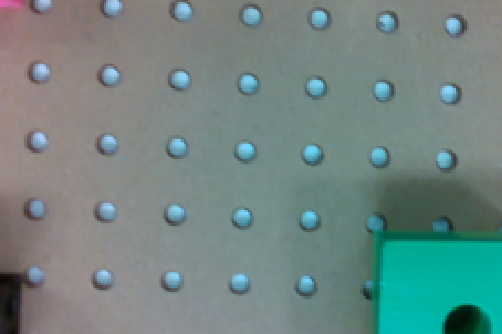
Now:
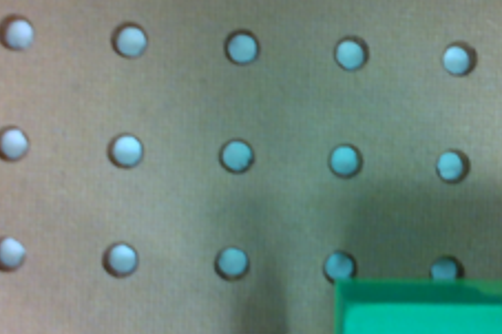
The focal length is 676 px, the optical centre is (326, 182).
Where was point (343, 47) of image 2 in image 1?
[378, 86]
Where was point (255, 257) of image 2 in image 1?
[323, 217]
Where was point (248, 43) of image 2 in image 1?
[319, 84]
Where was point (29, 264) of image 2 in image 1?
[188, 220]
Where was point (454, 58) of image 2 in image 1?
[447, 92]
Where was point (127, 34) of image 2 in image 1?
[245, 79]
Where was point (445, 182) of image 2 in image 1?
[441, 170]
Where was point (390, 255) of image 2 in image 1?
[407, 215]
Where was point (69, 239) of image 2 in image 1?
[212, 205]
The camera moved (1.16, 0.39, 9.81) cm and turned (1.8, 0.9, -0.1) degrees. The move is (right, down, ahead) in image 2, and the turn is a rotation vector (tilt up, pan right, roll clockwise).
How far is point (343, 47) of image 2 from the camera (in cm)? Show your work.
In image 1: (378, 86)
Lens distortion: small
Without the rotation = (378, 86) rotated by (-1.8, -0.9, 0.1) degrees = (367, 108)
Disparity in y = 108 - 47 = 61 px
Pixels from centre = 108 - 182 = -74 px
Depth = (focal length × move down - pixels from centre × move ahead) / disparity = (676 × 0.39 - (-74) × 9.81) / 61 = (263.64 - (-725.94)) / 61 = 989.58 / 61 = 16.2 cm
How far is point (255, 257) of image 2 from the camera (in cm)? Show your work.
In image 1: (323, 217)
Lens distortion: small
Without the rotation = (323, 217) rotated by (-1.8, -0.9, 0.1) degrees = (312, 238)
Disparity in x = 312 - 255 = 57 px
Pixels from centre = 312 - 326 = -14 px
Depth = (focal length × move right - pixels from centre × move ahead) / disparity = (676 × 1.16 - (-14) × 9.81) / 57 = (784.16 - (-137.34)) / 57 = 921.5 / 57 = 16.2 cm
